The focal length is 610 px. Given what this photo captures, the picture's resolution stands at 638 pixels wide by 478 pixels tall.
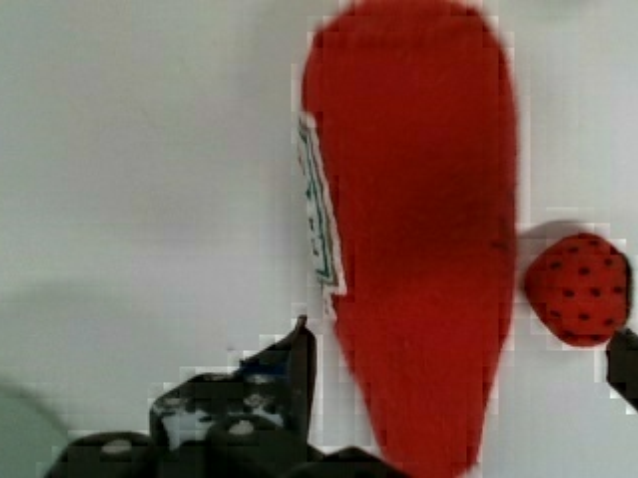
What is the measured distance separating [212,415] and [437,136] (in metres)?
0.115

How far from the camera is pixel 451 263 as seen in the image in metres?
0.194

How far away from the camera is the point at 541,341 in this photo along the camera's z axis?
0.693 ft

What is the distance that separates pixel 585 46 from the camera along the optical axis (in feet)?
0.683

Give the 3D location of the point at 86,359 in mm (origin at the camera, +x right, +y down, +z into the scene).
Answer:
(-75, 39, 204)

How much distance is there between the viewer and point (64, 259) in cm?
20.3

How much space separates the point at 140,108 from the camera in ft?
0.672

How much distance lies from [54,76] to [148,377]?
0.103 meters

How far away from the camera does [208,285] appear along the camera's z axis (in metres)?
0.204

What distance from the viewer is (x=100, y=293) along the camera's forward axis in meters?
0.203

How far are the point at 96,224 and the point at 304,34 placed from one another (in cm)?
9.3

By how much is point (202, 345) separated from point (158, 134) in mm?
71

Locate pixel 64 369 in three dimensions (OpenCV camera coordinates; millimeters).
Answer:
(-83, 43, 205)

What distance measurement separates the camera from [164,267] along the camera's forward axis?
203 mm

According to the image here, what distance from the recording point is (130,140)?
0.205 m

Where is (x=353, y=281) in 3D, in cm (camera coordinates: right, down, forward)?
(1.1, 1.4, 19.6)

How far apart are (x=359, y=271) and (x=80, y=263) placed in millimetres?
91

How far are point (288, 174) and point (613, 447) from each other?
14.5cm
